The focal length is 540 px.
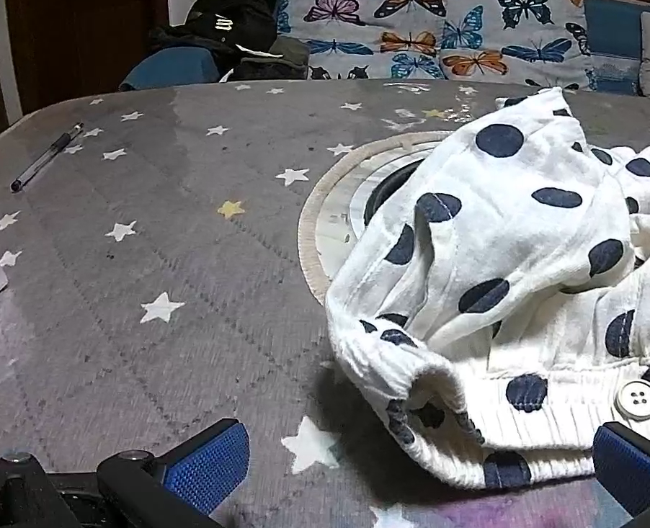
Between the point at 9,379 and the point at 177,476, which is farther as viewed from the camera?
the point at 9,379

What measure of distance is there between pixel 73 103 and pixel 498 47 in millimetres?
1551

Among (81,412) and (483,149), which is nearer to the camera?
(81,412)

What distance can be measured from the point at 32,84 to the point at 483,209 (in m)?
2.670

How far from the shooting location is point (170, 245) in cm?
31.8

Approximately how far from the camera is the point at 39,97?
2288mm

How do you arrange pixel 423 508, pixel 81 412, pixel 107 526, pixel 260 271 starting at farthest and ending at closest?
1. pixel 260 271
2. pixel 81 412
3. pixel 423 508
4. pixel 107 526

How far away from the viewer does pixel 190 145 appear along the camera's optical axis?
46.0cm

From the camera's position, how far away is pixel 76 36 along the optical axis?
214.4 centimetres

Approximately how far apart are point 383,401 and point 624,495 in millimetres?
75

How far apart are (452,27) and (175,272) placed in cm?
175.5

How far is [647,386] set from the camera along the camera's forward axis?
6.96 inches

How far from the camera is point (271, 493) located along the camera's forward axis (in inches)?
6.93

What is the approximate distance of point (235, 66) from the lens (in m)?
1.530

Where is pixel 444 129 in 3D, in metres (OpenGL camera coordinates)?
(0.104, 0.122, -0.462)

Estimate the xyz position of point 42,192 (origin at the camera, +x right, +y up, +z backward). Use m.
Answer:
(-0.240, 0.061, -0.405)

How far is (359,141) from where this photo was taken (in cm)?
44.3

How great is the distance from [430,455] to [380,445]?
34 millimetres

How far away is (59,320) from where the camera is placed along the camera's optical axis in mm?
264

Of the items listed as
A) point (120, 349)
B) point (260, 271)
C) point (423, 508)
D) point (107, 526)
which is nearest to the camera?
point (107, 526)

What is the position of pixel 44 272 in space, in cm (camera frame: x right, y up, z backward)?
(-17.7, -0.3, -30.3)

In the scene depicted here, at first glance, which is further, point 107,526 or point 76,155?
point 76,155

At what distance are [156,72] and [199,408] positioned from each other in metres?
1.366
